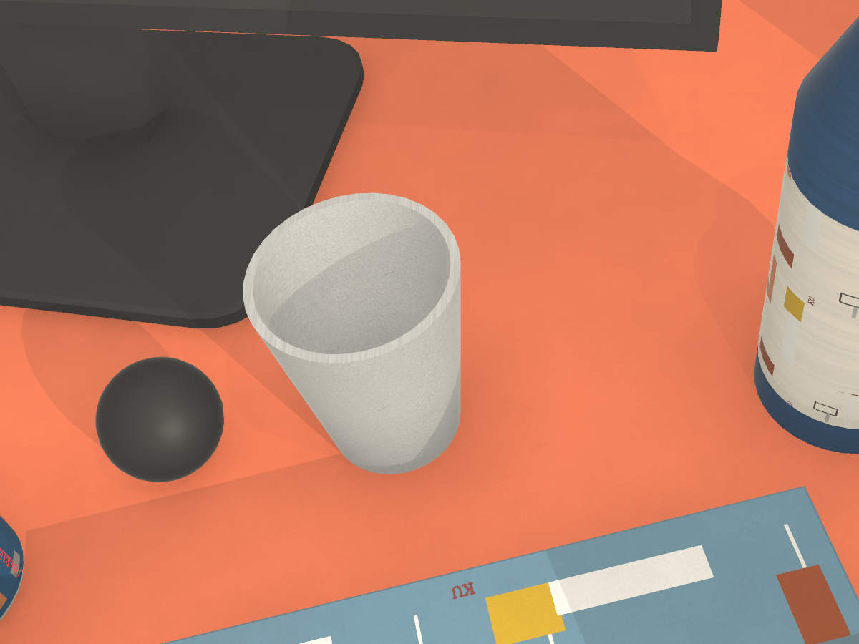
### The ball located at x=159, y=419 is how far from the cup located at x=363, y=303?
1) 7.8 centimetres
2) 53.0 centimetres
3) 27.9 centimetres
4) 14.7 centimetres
1

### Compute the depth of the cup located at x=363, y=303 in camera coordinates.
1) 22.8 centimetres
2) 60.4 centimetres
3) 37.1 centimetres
3

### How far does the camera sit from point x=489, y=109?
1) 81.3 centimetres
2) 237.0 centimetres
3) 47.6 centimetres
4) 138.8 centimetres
3

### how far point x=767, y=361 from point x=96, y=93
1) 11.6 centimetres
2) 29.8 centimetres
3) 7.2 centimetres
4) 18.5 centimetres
2

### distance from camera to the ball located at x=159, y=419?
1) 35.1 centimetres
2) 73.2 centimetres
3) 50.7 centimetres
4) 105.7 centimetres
1

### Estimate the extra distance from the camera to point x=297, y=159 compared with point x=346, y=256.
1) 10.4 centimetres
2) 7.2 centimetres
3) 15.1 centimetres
1

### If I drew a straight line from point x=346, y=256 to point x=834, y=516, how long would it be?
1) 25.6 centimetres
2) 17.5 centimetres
2

